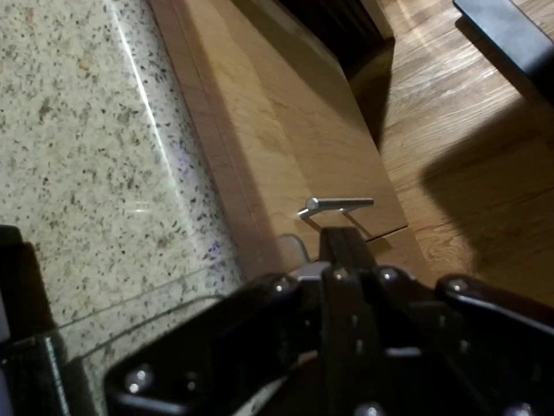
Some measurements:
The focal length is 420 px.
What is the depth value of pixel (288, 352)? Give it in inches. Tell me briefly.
In this image, the depth of pixel (288, 352) is roughly 5 in.

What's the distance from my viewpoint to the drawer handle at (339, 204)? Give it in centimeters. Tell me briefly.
The estimated depth of the drawer handle at (339, 204) from the camera is 42 cm.

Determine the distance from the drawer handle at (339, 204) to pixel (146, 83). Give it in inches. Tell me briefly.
The estimated distance from pixel (146, 83) to the drawer handle at (339, 204) is 10 in.

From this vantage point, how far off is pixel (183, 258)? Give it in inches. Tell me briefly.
Pixel (183, 258) sits 8 in from the camera.

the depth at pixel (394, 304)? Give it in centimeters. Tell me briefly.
The estimated depth of pixel (394, 304) from the camera is 11 cm.

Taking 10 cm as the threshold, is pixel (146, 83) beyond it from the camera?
Yes

